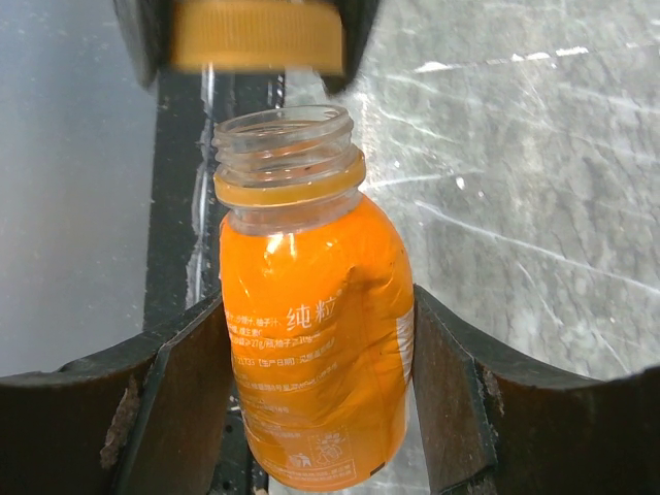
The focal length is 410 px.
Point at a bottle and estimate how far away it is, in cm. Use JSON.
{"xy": [317, 281], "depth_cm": 9.6}
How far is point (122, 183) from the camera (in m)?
0.354
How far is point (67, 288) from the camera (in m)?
0.361
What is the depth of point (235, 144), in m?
0.092
